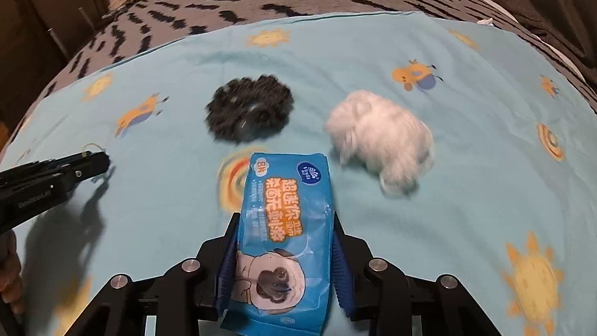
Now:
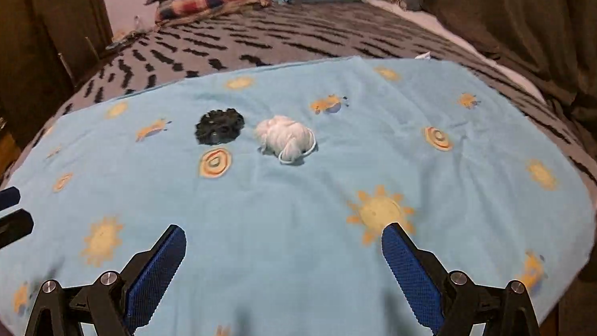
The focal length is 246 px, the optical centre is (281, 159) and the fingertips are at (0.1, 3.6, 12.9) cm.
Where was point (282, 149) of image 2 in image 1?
[388, 165]
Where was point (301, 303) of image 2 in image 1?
out of view
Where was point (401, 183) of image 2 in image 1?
[547, 226]
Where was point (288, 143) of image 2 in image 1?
[403, 155]
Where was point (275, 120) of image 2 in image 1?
[368, 105]
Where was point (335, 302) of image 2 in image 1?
out of view
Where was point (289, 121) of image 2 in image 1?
[392, 108]
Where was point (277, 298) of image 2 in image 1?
out of view
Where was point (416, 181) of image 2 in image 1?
[560, 223]
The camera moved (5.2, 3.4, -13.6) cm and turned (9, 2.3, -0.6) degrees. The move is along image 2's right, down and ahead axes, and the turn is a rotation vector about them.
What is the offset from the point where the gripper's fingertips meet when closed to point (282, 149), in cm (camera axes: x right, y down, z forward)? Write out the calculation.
Same point in image 1: (388, 165)
Lens distortion: small
With the camera's turn undone = (388, 165) rotated by (-9, -2.3, 0.6) degrees = (378, 205)
Shift in x = 378 - 282 = 96 px
Pixels from centre = 378 - 281 = 97 px
Depth = (focal length * move right - pixels from centre * move ahead) / shift = (246 * 5.2 - 97 * (-13.6)) / 96 = (1279.2 - (-1319.2)) / 96 = 2598.4 / 96 = 27.1 cm
Right of the camera = (x - centre x) * depth / focal length = (282 - 281) * 27.1 / 246 = 0.1 cm
Down from the camera = (y - centre y) * depth / focal length = (149 - 159) * 27.1 / 246 = -1.1 cm
Offset = (right, down, depth) - fingertips = (0.1, -1.1, 27.1) - (0.1, 3.6, 12.9) = (0.0, -4.7, 14.2) cm
Between the fingers? no
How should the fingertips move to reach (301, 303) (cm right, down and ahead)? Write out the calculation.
Same point in image 1: out of view, so can't triangulate
Estimated depth: about 15.0 cm
Right of the camera: about 1.4 cm
Down from the camera: about 10.0 cm
Offset = (right, down, depth) - fingertips = (1.4, 10.0, 15.0) - (0.1, 3.6, 12.9) = (1.3, 6.4, 2.1) cm
Between the fingers? no
